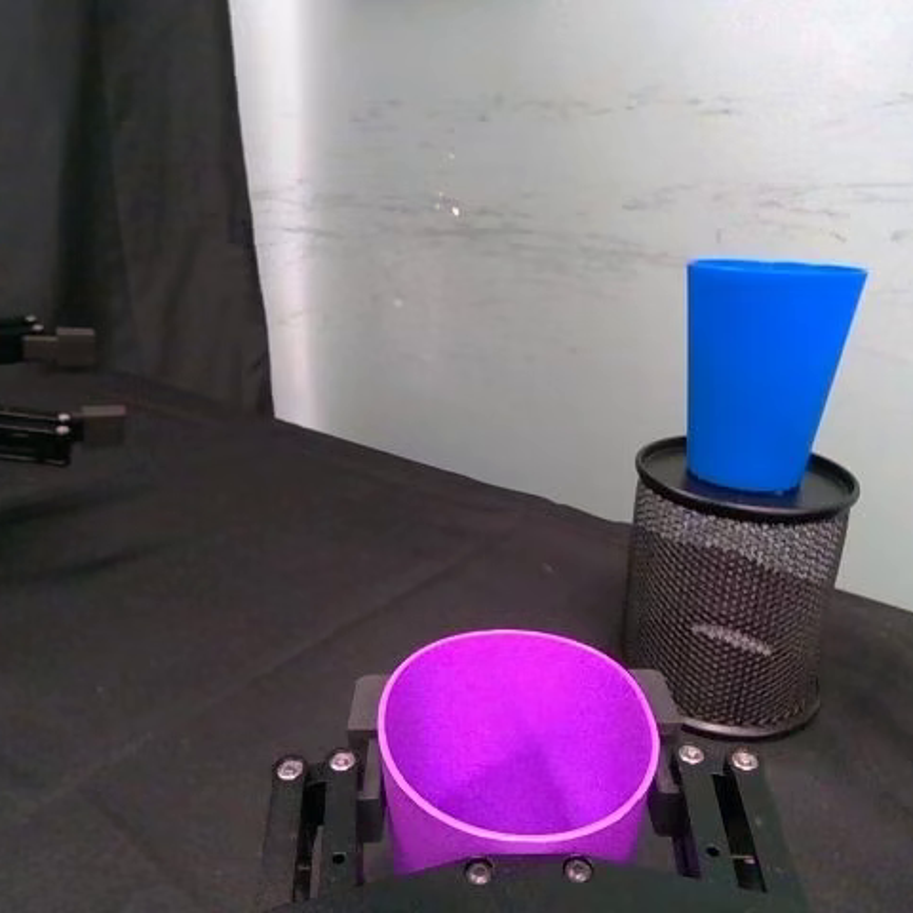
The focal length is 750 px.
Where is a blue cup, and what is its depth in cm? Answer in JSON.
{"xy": [769, 324], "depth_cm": 25.6}
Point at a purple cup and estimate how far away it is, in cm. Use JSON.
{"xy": [516, 733], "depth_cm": 16.8}
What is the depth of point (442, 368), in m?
0.918
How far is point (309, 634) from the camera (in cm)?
35.1
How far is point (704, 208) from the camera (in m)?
0.684
